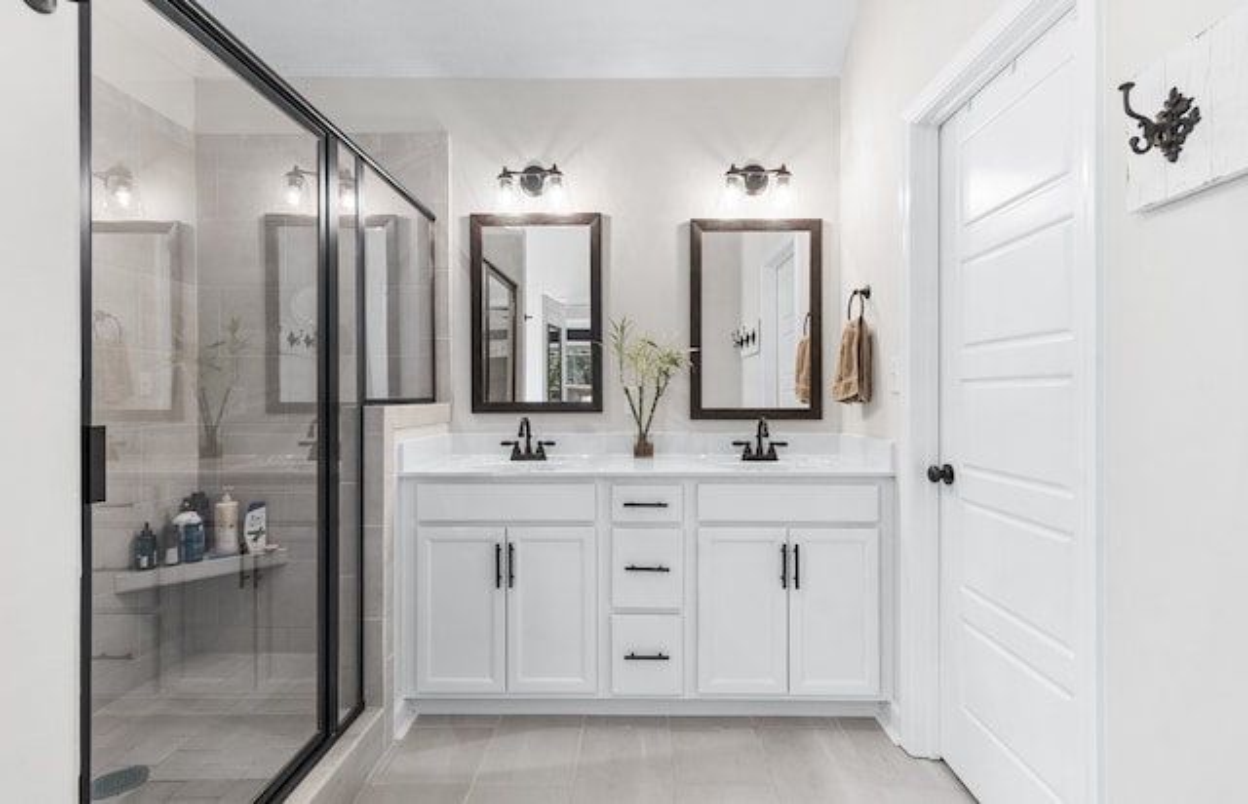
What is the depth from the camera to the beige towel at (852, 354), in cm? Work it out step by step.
Edges: (854, 318), (851, 403)
Actual size across the view ≈ 31.3 cm
Size in the image = √((854 − 851)² + (403 − 318)²) = 85 px
Focal length ≈ 820 px
Distance = focal length × actual size ÷ size in the image = 820 × 31.3 ÷ 85 = 302.0 cm
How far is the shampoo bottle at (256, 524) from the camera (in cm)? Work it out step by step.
Edges: (255, 501), (255, 554)
Actual size across the view ≈ 12.4 cm
Size in the image = 554 − 501 = 53 px
Distance = focal length × actual size ÷ size in the image = 820 × 12.4 ÷ 53 = 191.8 cm
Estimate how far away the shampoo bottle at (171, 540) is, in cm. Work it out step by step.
Edges: (171, 521), (171, 565)
Actual size across the view ≈ 8.7 cm
Size in the image = 565 − 521 = 44 px
Distance = focal length × actual size ÷ size in the image = 820 × 8.7 ÷ 44 = 162.1 cm
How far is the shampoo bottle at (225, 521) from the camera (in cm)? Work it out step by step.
Edges: (226, 487), (227, 555)
Actual size across the view ≈ 14.9 cm
Size in the image = √((227 − 226)² + (555 − 487)²) = 68 px
Distance = focal length × actual size ÷ size in the image = 820 × 14.9 ÷ 68 = 179.7 cm
